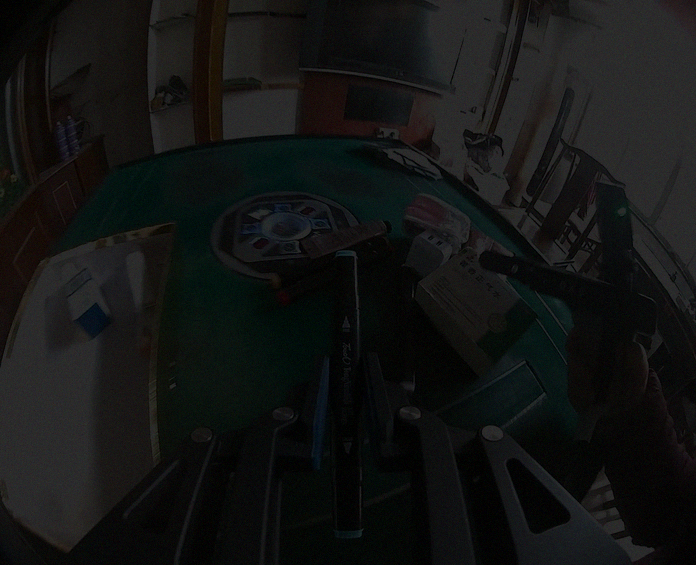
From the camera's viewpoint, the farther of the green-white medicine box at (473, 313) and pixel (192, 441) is the green-white medicine box at (473, 313).
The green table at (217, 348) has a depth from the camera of two hundred three millimetres.
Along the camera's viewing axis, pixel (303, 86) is one thousand two hundred twenty-three millimetres out.
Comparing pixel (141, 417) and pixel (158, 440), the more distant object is pixel (141, 417).
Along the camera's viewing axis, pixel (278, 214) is three hundred forty-two millimetres out.
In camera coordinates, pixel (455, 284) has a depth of two hundred twenty-six millimetres.
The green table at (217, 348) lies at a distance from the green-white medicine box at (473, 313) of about two hundred eighteen millimetres.
